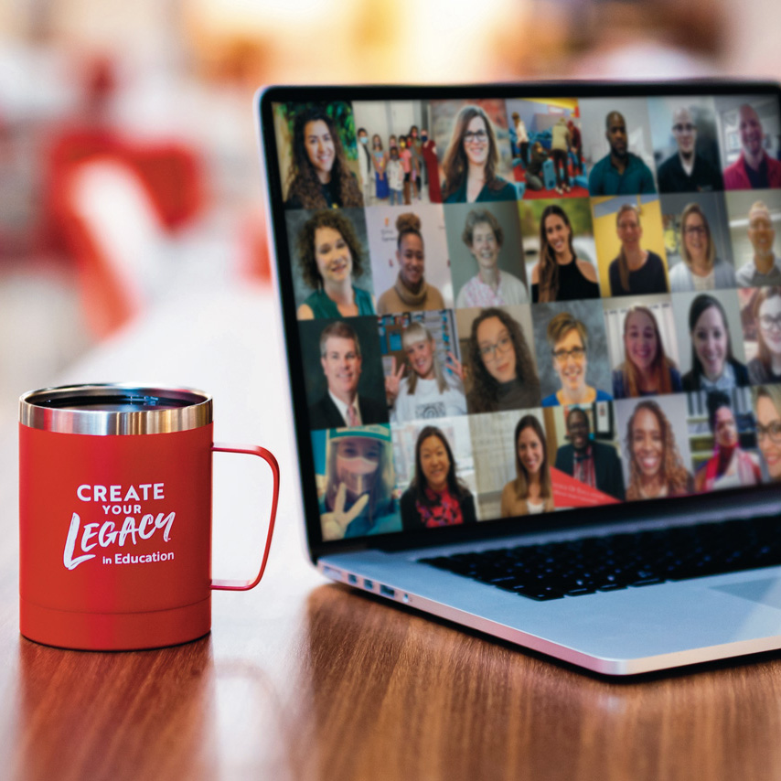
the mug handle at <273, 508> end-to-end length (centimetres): 6.2
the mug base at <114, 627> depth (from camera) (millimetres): 620
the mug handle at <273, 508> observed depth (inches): 25.8
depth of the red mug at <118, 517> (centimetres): 61.4
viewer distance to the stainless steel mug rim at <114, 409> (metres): 0.659
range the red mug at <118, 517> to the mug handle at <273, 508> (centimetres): 7.3
